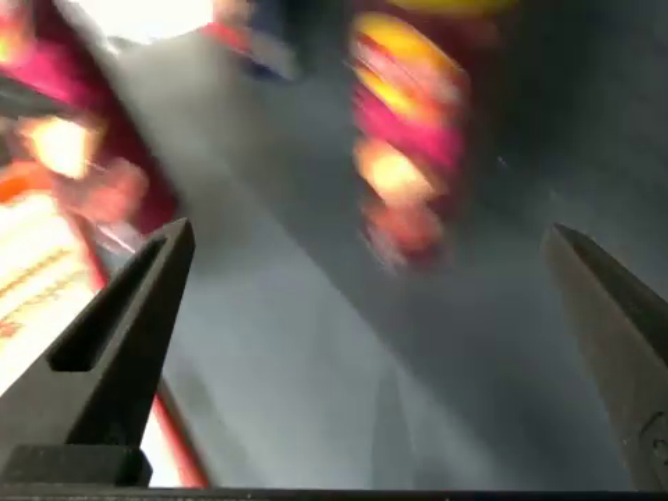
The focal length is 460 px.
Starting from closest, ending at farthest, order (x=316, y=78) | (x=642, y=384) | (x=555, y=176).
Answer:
(x=642, y=384) → (x=555, y=176) → (x=316, y=78)

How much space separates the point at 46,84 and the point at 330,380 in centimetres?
24.0

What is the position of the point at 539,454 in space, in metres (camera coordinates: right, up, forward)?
(0.126, -0.125, 0.276)

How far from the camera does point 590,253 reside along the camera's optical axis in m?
0.104

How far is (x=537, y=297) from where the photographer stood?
1.128ft

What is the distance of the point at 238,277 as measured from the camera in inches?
14.58

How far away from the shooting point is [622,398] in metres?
0.089

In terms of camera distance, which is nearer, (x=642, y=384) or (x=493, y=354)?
(x=642, y=384)

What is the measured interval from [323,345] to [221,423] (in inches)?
3.36

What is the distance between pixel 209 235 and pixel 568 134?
0.348m

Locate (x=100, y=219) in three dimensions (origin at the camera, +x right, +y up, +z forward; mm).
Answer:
(-143, 19, 280)

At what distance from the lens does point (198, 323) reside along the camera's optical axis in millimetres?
344

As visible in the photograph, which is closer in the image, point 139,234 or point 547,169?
point 139,234

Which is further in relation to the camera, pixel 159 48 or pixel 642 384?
pixel 159 48

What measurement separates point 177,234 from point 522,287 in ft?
0.989

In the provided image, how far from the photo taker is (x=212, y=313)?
0.349 meters

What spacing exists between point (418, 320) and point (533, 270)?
10.4 cm

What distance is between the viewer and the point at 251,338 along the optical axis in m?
0.336

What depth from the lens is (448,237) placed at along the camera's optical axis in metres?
0.379

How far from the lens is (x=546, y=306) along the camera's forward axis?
339 millimetres

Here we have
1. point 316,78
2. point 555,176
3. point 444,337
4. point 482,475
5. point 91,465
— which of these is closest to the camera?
point 91,465

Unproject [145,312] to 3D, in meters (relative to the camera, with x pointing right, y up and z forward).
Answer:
(-0.038, -0.012, 0.092)

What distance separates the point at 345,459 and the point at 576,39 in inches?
18.56
